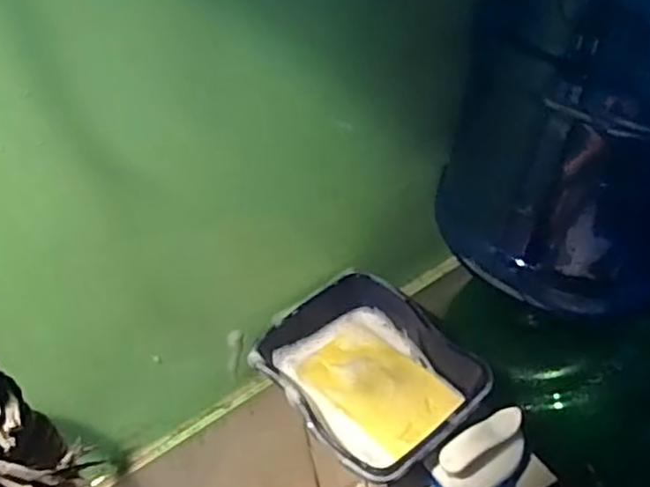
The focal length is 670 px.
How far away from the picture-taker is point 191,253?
0.587 m

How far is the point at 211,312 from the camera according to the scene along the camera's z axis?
0.654 metres

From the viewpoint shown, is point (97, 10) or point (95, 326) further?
point (95, 326)

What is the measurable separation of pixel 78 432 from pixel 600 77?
54.6cm

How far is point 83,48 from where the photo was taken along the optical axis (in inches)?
17.34

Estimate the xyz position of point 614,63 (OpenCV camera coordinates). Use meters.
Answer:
(0.216, -0.134, 0.485)

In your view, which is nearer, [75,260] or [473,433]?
[75,260]

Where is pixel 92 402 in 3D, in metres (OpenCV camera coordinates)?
(-0.212, 0.145, 0.622)

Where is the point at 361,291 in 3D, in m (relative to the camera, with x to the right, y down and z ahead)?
(0.041, 0.053, 0.743)

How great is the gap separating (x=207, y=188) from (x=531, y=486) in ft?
1.340

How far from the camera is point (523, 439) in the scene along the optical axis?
63.9cm

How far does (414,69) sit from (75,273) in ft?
1.130

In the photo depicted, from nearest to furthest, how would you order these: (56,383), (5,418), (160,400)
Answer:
(5,418) < (56,383) < (160,400)

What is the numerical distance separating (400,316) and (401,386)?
77mm

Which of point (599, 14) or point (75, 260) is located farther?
point (75, 260)

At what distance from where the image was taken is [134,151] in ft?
1.643

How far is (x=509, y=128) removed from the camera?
587 mm

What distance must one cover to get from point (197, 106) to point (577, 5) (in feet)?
0.956

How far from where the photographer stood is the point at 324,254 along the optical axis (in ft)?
2.303

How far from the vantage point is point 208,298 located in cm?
64.1

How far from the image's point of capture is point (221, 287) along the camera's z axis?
65.0 cm

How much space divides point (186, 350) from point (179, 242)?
139mm

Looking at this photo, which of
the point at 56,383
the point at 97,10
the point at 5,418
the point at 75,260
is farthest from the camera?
the point at 56,383
